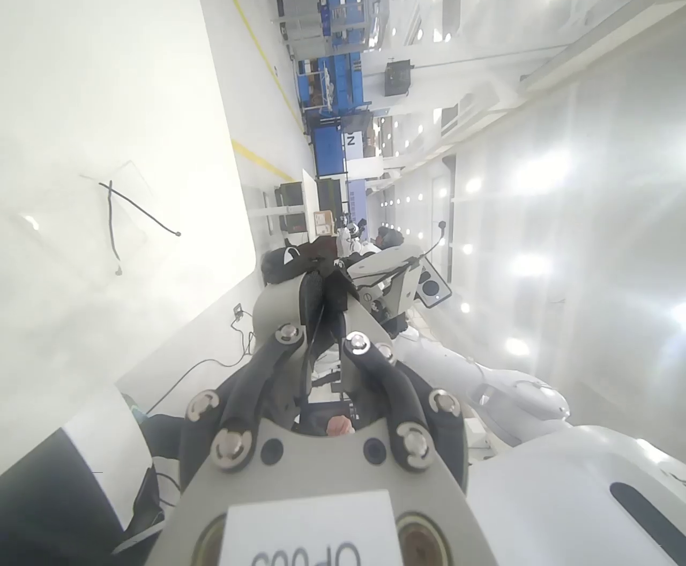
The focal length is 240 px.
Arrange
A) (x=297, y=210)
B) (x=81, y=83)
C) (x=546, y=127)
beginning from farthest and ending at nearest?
(x=546, y=127) > (x=297, y=210) > (x=81, y=83)

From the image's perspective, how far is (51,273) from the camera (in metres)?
0.199

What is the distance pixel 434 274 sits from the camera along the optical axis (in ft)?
0.891

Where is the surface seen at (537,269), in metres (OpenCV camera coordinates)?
(3.405, -0.187, 3.929)

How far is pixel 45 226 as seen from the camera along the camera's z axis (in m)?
0.198

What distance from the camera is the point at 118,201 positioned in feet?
0.868

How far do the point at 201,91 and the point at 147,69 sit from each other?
147mm

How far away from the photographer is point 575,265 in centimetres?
347.4

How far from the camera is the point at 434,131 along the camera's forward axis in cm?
549.1

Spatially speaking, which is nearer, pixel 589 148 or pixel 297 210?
pixel 297 210

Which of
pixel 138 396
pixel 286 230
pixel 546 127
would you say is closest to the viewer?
pixel 138 396

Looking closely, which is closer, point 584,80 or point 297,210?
point 297,210

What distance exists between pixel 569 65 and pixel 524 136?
905 millimetres

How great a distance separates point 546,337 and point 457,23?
5.420 metres

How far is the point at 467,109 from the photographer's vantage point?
4.590 metres

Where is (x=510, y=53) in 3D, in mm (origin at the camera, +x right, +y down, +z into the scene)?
(2924, -3682, 3873)

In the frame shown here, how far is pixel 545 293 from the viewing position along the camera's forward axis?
383.0 cm

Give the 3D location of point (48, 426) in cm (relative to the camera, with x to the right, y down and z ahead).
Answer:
(-21.9, 11.3, 18.6)

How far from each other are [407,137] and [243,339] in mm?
6568

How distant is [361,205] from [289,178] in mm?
2624

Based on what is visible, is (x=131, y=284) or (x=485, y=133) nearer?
(x=131, y=284)

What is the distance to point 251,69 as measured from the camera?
258.6cm

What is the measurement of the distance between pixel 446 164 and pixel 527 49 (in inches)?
83.24
